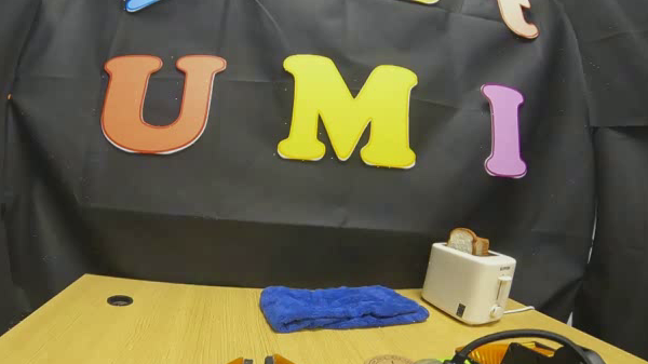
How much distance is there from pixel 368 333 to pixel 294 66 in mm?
683

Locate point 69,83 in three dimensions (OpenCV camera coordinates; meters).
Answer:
(-0.600, -0.302, 0.650)

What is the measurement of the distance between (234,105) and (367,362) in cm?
66.0

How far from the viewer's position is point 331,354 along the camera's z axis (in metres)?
0.474

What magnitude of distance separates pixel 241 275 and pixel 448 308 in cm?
47.3

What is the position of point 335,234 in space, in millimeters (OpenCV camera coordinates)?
(28, 135, 777)

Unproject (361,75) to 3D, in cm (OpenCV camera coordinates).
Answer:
(10.1, -30.2, 82.4)

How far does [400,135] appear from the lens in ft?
2.713

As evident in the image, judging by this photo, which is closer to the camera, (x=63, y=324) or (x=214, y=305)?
(x=63, y=324)

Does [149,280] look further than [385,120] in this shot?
No

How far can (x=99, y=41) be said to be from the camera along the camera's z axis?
69.2cm

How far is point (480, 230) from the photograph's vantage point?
84.8 centimetres

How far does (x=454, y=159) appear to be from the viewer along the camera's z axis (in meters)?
0.841

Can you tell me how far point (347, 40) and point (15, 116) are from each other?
0.867 meters

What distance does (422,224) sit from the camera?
2.688 ft

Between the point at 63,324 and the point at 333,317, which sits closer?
the point at 63,324

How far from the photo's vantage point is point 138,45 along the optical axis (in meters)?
0.731

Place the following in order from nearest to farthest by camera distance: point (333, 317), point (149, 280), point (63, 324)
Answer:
point (63, 324)
point (333, 317)
point (149, 280)

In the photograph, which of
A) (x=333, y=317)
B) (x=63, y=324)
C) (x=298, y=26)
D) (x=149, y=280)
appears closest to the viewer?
(x=63, y=324)

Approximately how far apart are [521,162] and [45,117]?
4.059 feet

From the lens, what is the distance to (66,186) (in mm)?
632

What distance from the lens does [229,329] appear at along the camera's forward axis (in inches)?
20.34

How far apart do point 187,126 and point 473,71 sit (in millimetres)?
785
